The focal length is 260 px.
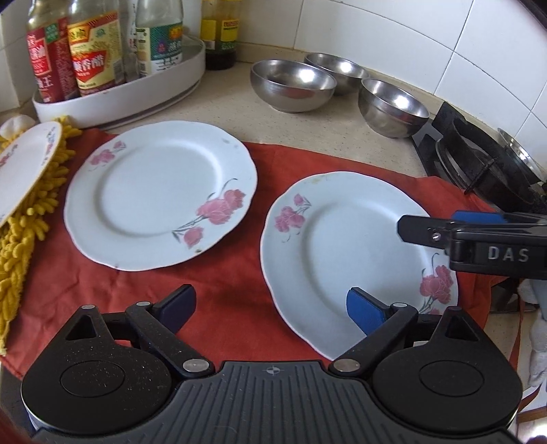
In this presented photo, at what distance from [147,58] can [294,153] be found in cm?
21.8

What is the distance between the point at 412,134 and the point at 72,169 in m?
0.434

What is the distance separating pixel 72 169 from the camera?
0.204m

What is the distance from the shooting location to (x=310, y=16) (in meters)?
0.348

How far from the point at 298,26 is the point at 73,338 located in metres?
0.536

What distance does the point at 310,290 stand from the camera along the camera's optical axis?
16.7 centimetres

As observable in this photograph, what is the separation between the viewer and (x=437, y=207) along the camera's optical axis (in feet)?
0.805

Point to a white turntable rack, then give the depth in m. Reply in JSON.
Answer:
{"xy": [120, 99], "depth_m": 0.229}

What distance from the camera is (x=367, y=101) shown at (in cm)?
29.5

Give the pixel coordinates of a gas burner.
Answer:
(485, 164)

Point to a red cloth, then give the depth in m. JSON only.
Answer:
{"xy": [239, 307], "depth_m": 0.162}

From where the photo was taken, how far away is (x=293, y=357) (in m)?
0.147

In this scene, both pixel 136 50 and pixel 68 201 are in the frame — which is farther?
pixel 136 50

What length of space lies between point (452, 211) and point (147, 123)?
14.79 inches

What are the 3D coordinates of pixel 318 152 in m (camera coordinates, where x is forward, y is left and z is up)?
(0.276, -0.052, 0.088)

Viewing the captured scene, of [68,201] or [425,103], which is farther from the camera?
[425,103]

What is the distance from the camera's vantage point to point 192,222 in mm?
185

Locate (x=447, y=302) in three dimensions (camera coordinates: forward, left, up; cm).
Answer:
(17.0, -14.5, -6.0)

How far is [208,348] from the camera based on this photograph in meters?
0.144

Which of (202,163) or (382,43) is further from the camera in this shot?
(382,43)
